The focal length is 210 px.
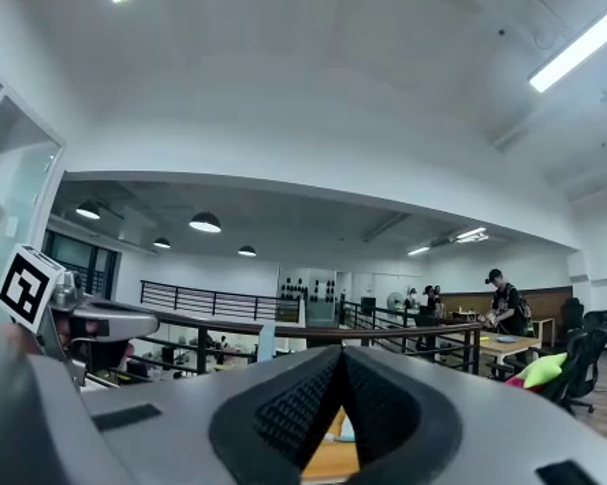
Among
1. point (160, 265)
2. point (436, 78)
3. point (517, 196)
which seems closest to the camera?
point (436, 78)

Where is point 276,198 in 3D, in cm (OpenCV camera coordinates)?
(-65.5, -104.6, 498.0)

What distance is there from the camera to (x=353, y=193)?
1.698 m

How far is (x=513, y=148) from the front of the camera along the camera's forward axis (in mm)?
1917

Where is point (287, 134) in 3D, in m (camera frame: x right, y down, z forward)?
(-0.170, -0.986, 1.794)

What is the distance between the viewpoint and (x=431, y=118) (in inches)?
79.50

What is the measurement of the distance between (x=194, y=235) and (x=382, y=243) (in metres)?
6.112

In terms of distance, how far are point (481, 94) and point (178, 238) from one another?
7959mm

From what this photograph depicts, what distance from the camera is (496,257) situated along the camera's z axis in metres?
3.752

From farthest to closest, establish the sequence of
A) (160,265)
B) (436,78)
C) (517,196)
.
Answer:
1. (160,265)
2. (517,196)
3. (436,78)

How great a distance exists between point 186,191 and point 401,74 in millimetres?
4955

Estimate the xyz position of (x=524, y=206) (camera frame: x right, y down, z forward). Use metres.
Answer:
(3.070, -0.529, 1.873)

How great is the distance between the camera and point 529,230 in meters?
1.777

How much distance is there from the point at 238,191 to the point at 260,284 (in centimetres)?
318.2

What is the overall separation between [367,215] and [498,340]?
4242mm

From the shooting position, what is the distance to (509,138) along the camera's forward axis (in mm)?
1756

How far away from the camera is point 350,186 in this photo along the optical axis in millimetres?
1710

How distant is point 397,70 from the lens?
68.40 inches

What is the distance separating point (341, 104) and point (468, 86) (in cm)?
155.0

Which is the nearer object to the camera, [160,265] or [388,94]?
[388,94]

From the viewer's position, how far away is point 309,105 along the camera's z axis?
1.887 m

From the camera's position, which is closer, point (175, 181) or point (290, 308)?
point (175, 181)

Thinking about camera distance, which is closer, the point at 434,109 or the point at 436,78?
the point at 436,78
